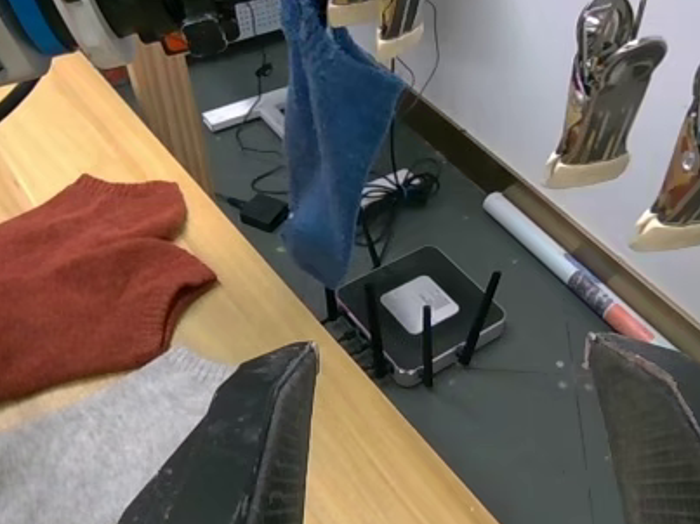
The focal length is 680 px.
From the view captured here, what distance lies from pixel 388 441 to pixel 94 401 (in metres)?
0.158

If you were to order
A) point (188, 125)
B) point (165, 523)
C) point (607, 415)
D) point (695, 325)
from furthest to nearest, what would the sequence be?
point (695, 325), point (188, 125), point (607, 415), point (165, 523)

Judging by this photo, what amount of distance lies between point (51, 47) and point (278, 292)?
209 mm

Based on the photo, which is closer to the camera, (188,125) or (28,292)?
(28,292)

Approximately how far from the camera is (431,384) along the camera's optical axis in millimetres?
1169

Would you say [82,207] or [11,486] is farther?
[82,207]

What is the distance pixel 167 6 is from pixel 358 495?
22.9 cm

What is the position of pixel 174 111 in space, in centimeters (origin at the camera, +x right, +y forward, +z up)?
(-15.9, 63.8, 13.7)

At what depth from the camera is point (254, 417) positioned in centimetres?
7.6

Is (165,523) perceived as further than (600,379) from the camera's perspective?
No

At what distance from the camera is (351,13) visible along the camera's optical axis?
276 mm

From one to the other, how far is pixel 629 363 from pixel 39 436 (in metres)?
0.340

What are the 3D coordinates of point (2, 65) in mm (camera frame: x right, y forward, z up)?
(-127, 258, 72)

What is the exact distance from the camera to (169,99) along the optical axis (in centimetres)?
62.7

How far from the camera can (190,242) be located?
1.521 feet

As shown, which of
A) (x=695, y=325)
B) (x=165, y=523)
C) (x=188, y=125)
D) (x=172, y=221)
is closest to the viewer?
(x=165, y=523)

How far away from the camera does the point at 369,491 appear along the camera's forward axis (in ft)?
1.077

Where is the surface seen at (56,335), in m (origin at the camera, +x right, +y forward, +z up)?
(-0.166, 0.396, -0.042)

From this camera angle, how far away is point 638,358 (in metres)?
0.086

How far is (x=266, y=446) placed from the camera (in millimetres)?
72

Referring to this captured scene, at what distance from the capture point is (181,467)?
0.070m

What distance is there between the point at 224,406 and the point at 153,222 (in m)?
0.401

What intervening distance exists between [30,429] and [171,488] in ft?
1.085
